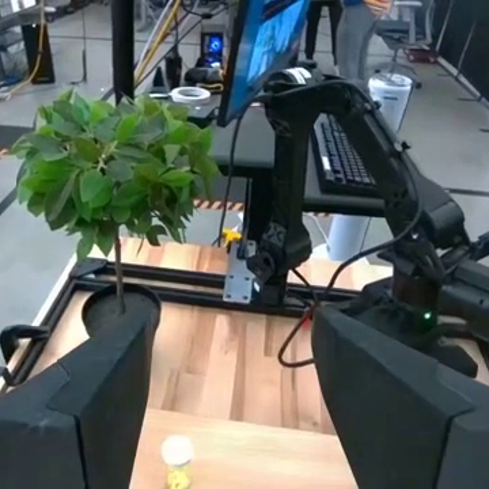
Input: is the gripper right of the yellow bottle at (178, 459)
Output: yes
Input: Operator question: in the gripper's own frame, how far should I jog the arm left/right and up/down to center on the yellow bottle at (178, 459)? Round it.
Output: 2 cm to the left / 24 cm down
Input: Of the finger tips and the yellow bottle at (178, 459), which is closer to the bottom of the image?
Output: the yellow bottle at (178, 459)
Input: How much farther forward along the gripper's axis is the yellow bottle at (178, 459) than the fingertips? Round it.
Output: around 19 cm
